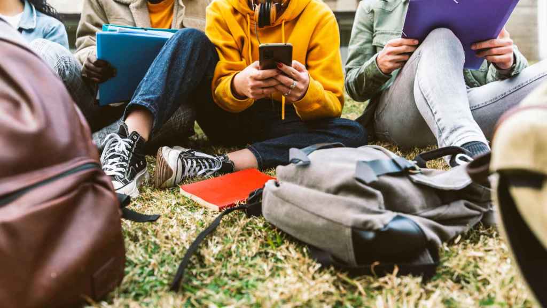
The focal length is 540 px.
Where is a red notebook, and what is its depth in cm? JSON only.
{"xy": [225, 189], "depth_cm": 127.7}
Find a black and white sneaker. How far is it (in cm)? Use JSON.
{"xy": [124, 161], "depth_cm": 127.7}
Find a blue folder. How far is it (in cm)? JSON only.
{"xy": [127, 59], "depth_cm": 141.4}
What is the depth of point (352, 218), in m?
0.90
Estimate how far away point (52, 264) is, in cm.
80.5
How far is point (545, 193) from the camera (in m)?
0.72
